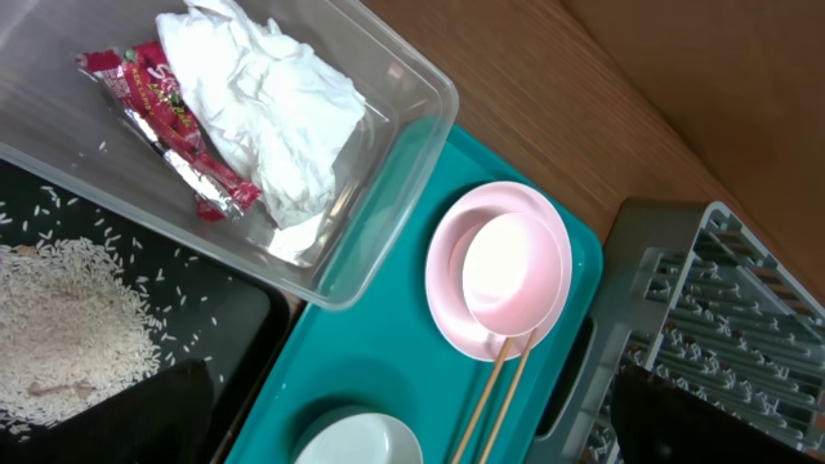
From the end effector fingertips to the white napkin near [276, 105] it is 28cm.
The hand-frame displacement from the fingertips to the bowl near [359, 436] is 5cm to the left, 27cm down and 19cm forward.
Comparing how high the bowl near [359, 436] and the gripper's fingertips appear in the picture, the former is lower.
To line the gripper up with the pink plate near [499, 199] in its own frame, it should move 9cm to the right and 9cm down.
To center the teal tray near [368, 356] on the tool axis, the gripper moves 4cm to the left and 21cm down.
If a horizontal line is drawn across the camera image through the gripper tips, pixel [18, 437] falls below it.
